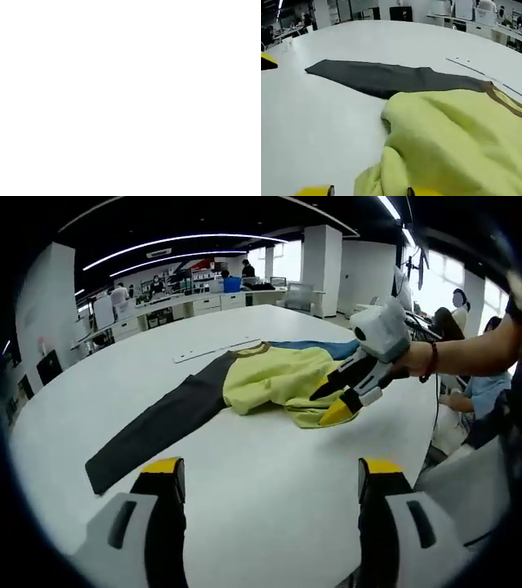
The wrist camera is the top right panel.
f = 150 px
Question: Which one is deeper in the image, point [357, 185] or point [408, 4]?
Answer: point [408, 4]

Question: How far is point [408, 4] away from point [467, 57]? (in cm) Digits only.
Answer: 235.4

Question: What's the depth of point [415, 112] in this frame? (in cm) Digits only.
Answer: 17.4

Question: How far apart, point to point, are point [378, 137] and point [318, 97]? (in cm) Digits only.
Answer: 15.7

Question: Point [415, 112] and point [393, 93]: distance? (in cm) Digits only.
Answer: 9.3

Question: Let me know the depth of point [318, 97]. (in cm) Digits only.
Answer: 26.8

